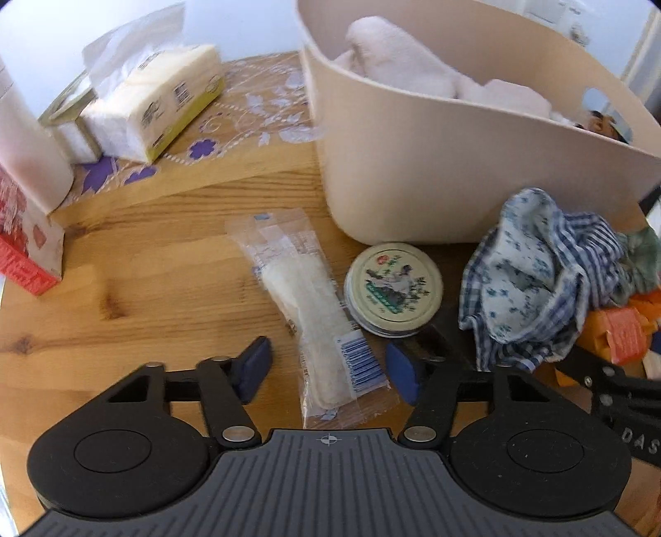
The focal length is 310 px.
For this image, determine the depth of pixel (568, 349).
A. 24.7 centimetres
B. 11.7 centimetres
B
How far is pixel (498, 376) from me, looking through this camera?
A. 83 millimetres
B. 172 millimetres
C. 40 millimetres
A
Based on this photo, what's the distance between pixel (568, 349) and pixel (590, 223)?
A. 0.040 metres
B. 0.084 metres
B
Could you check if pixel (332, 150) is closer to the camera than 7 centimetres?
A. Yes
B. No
B
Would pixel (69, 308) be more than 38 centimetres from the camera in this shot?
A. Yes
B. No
B
